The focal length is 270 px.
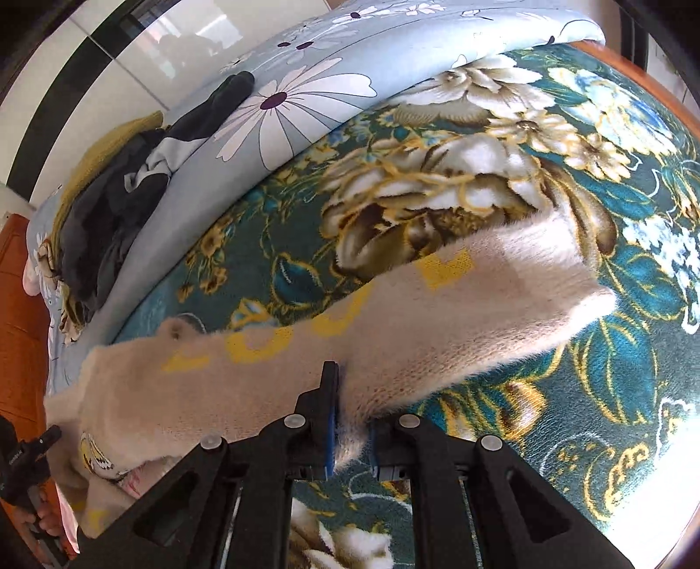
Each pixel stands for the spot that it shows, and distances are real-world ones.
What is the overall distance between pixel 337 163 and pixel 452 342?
0.673ft

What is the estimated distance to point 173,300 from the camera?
0.274 m

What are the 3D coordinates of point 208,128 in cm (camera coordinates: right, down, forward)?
(-21.4, -26.2, 30.3)

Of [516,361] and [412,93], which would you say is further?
[412,93]

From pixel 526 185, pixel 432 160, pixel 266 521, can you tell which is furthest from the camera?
pixel 432 160

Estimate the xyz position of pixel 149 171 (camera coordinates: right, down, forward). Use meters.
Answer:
(-0.303, -0.195, 0.286)

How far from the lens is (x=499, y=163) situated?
16.8 centimetres

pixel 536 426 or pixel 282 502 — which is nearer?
pixel 282 502

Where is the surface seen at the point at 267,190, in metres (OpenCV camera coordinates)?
(-0.086, -0.117, 0.259)

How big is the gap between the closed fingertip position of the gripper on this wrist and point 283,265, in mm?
120

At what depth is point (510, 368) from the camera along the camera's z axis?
12.5cm

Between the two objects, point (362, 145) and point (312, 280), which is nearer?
point (312, 280)

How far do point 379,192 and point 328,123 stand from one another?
4.65 inches

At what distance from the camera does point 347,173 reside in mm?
220

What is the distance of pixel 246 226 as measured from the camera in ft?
0.833

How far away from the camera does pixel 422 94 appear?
0.228 meters

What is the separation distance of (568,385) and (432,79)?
342 mm

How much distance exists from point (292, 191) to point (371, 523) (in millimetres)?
280

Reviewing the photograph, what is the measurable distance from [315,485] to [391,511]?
0.172 feet

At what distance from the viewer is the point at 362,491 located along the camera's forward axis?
0.431 ft

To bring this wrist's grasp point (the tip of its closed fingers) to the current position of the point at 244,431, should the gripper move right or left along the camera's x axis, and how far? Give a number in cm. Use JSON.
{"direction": "left", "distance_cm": 5.3}

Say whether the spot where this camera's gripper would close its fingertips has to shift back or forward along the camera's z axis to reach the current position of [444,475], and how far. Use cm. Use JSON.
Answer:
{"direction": "back", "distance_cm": 7.5}

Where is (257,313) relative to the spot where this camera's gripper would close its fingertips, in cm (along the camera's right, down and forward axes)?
(-7.6, -2.6, 8.1)

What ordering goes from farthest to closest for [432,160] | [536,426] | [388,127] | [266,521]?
[388,127] > [432,160] > [536,426] > [266,521]

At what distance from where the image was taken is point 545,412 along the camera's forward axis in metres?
0.108

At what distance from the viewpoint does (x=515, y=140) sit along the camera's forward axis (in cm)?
16.9

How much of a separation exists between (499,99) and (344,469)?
358 mm
